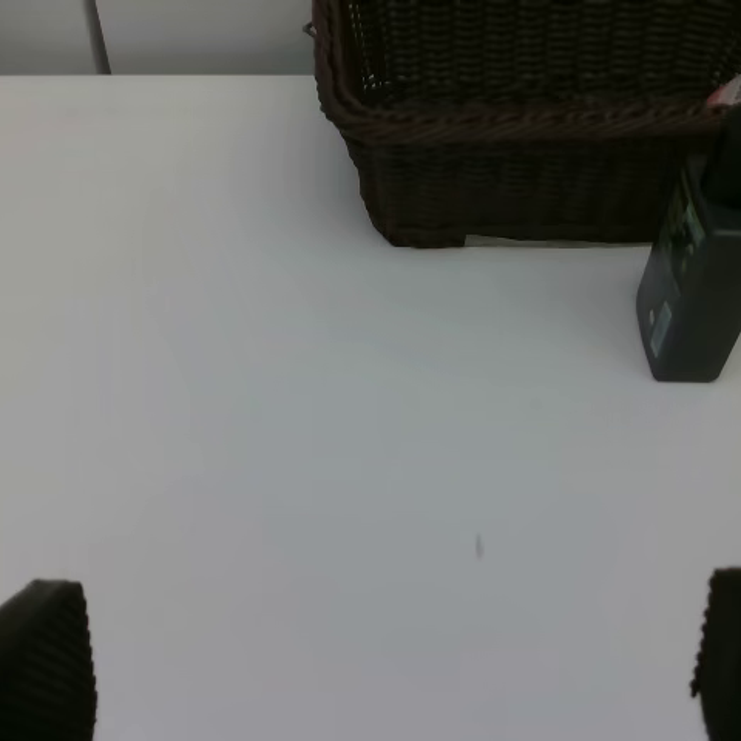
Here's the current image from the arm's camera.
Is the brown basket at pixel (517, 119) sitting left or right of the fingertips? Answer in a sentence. The side of the gripper that the brown basket at pixel (517, 119) is on is the right.
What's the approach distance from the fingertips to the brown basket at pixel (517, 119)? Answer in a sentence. To be level with the brown basket at pixel (517, 119), the gripper must still advance 36.6 cm.
